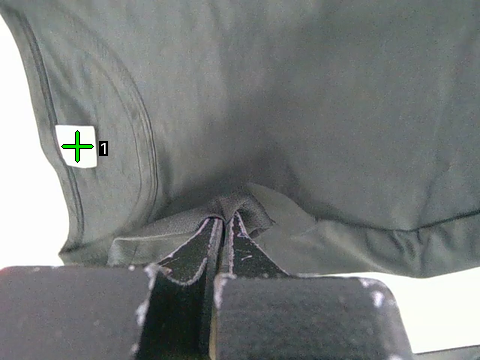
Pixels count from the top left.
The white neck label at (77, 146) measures 29 millimetres across.
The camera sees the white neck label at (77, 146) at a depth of 230 millimetres.
